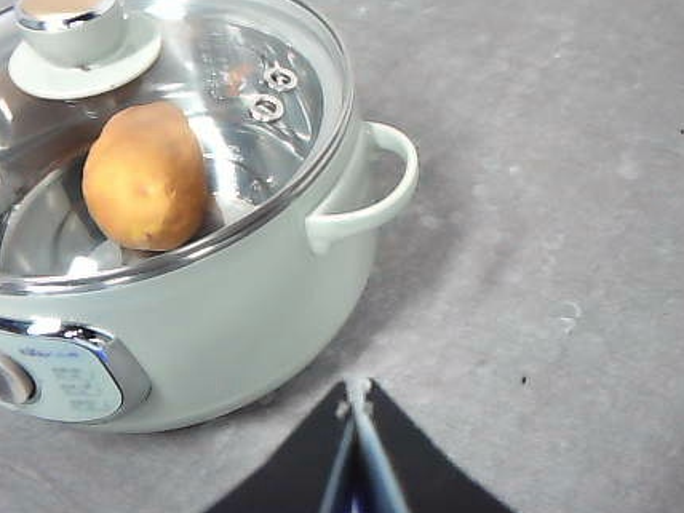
<question>How much farther than point <131, 317> is point <192, 146> from the camera? Answer in millimeters. Leave out the unit.</question>
<answer>103</answer>
<question>Give an estimate of the distance between point <465, 461> and point <131, 317>. Answer in millimeters. Leave out the unit.</question>
<answer>180</answer>
<question>Calculate the distance from point <21, 451> to point <360, 120>. Answer in millimeters. Leave out the unit.</question>
<answer>251</answer>
<question>what is distance of point <333, 66> to the camera
Answer in millimeters. Leave out the unit.</question>
<answer>363</answer>
<question>What is the distance between the camera and point <465, 461>? Answer in millimeters. Leave out the unit.</question>
<answer>362</answer>
<question>500 millimeters — is point <360, 120> closer than that to the camera?</question>
<answer>Yes.</answer>
<question>Tell me how far into the scene point <21, 451> sits, measured from the camera. Answer in millimeters. Leave out the unit.</question>
<answer>390</answer>
